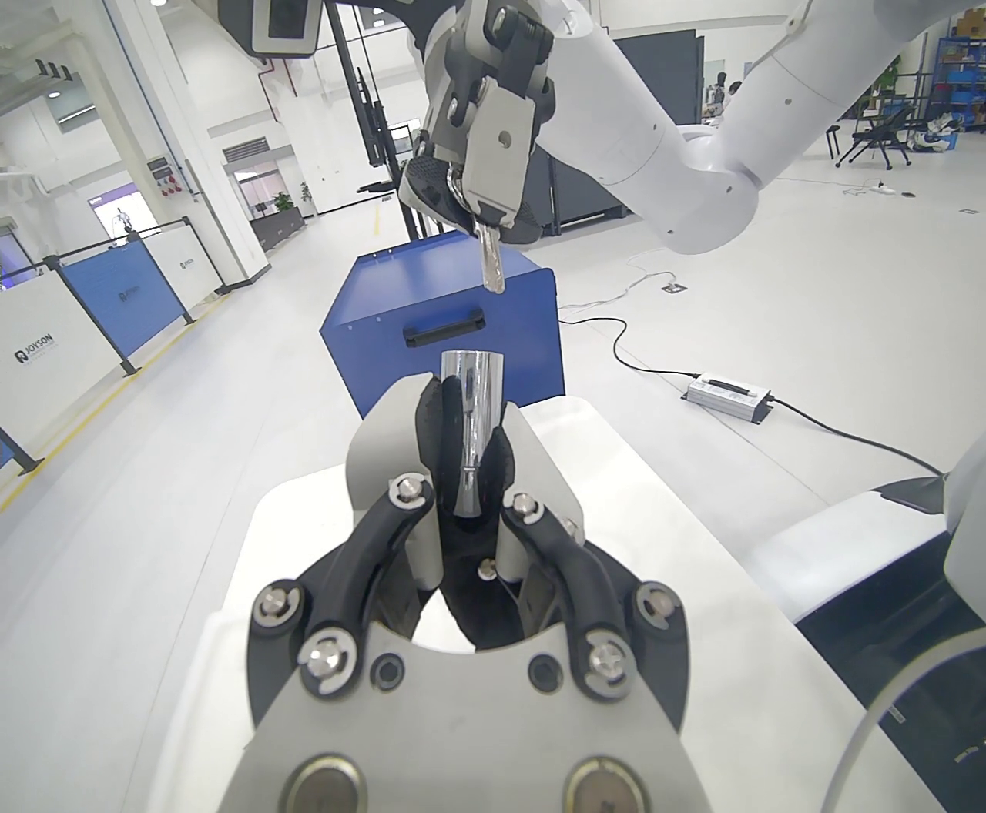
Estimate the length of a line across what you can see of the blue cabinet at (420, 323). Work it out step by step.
Real size ≈ 41.1 cm
Opposite edges: (321, 330), (556, 314)
Apparent size = √((556 - 321)² + (330 - 314)²) = 236 px
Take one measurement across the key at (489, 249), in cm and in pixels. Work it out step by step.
Real size ≈ 2.4 cm
Opposite edges: (486, 226), (495, 293)
Apparent size = √((495 - 486)² + (293 - 226)²) = 68 px
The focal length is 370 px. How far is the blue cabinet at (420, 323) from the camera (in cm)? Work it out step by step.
Distance from the camera = focal length × real size / apparent size = 370 × 41.1 / 236 = 64.4 cm
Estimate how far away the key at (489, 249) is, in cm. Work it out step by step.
Distance from the camera = focal length × real size / apparent size = 370 × 2.4 / 68 = 13.1 cm
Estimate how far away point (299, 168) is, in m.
6.027
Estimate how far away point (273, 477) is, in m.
1.689
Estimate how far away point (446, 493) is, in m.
0.108
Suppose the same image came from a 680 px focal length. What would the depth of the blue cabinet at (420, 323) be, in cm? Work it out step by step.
Distance from the camera = focal length × real size / apparent size = 680 × 41.1 / 236 = 118.4 cm
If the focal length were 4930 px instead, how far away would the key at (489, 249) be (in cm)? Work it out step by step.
Distance from the camera = focal length × real size / apparent size = 4930 × 2.4 / 68 = 174.0 cm
